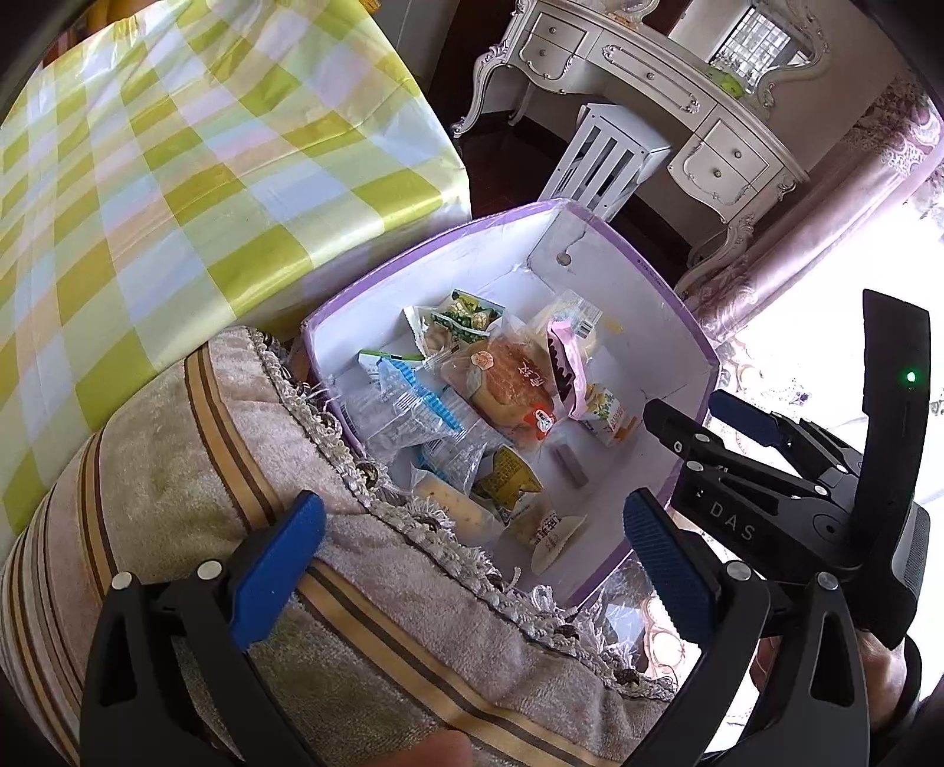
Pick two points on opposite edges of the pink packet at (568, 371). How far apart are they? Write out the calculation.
True size ≈ 8.5 cm
Edges: (557, 320), (578, 418)
Size in pixels = √((578 - 557)² + (418 - 320)²) = 100 px
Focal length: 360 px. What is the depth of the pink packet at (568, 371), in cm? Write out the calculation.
Depth = focal length · true size / size in pixels = 360 · 8.5 / 100 = 30.6 cm
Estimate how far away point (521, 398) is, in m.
0.302
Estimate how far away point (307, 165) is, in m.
0.214
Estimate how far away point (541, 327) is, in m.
0.351
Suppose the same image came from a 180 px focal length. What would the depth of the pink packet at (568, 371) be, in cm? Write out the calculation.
Depth = focal length · true size / size in pixels = 180 · 8.5 / 100 = 15.3 cm
